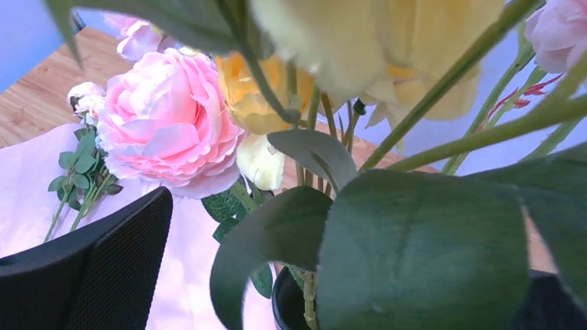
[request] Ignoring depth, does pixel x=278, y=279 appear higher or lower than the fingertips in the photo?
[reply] Pixel x=278, y=279 is lower in the photo.
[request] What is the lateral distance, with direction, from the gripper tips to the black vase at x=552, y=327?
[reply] It's 4.1 centimetres right.
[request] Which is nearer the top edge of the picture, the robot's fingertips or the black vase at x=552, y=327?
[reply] The robot's fingertips are nearer the top of the picture than the black vase at x=552, y=327.
